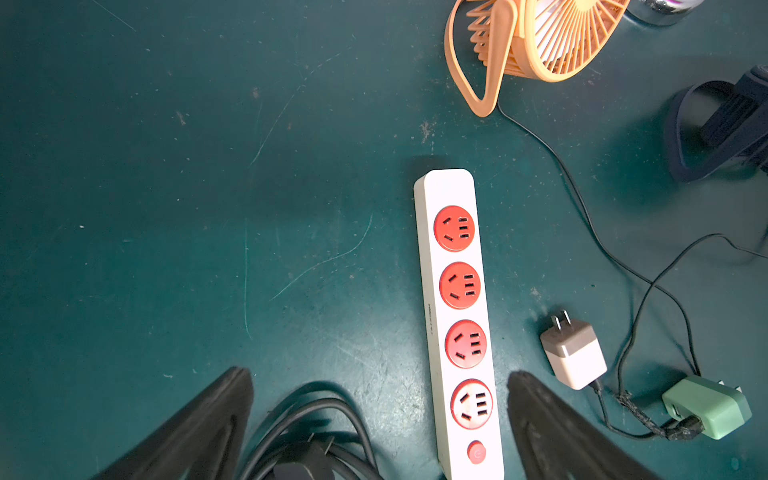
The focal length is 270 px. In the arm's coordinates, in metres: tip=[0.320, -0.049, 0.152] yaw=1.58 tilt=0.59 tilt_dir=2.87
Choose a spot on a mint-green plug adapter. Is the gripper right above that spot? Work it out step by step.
Mint-green plug adapter: pixel (694, 397)
Where the gripper would land: (350, 311)
Error right in the image ≈ 0.339 m
Error up in the image ≈ -0.087 m
Image right, in the arm's axes = (cos(yaw), sin(yaw)) = (cos(1.58), sin(1.58)) = (-0.009, 1.000)
Image up, in the arm's axes = (-sin(yaw), cos(yaw)) = (-1.000, -0.009)
Move = error right * image right + error up * image up = 0.339 * (-0.009, 1.000) + (-0.087) * (-1.000, -0.009) = (0.084, 0.340) m
Target = tip + move = (0.320, -0.049) + (0.084, 0.340) = (0.404, 0.291) m
Length of the move = sqrt(0.084^2 + 0.340^2) = 0.350 m
Lined up (within 0.02 m)? 0.350 >= 0.02, so no
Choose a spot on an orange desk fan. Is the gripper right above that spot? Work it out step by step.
Orange desk fan: pixel (545, 45)
Where the gripper would land: (350, 311)
Error right in the image ≈ 0.140 m
Error up in the image ≈ 0.191 m
Image right, in the arm's axes = (cos(yaw), sin(yaw)) = (cos(1.58), sin(1.58)) = (-0.009, 1.000)
Image up, in the arm's axes = (-sin(yaw), cos(yaw)) = (-1.000, -0.009)
Move = error right * image right + error up * image up = 0.140 * (-0.009, 1.000) + 0.191 * (-1.000, -0.009) = (-0.192, 0.138) m
Target = tip + move = (0.320, -0.049) + (-0.192, 0.138) = (0.128, 0.089) m
Length of the move = sqrt((-0.192)^2 + 0.138^2) = 0.236 m
Lined up (within 0.02 m)? 0.236 >= 0.02, so no
